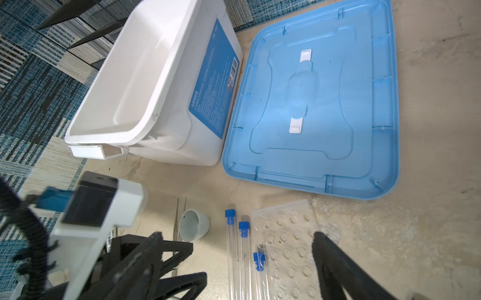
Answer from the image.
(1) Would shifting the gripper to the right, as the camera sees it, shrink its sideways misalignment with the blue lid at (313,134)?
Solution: yes
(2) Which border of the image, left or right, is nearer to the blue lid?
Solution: right
